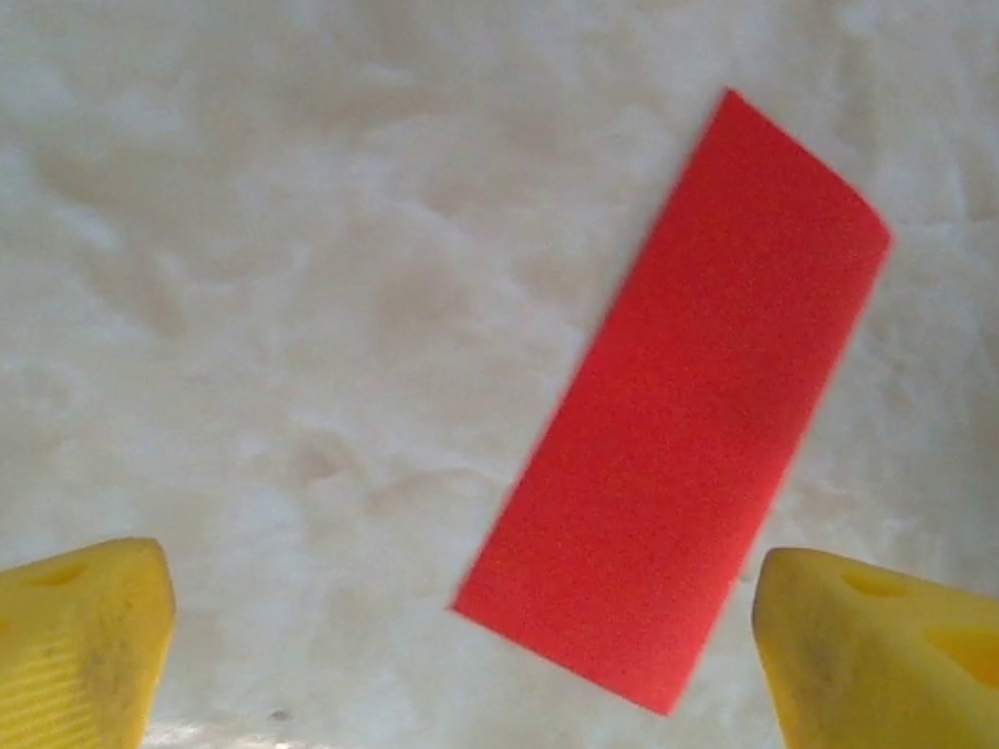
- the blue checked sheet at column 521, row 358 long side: not in this picture
- sheet in frame: true
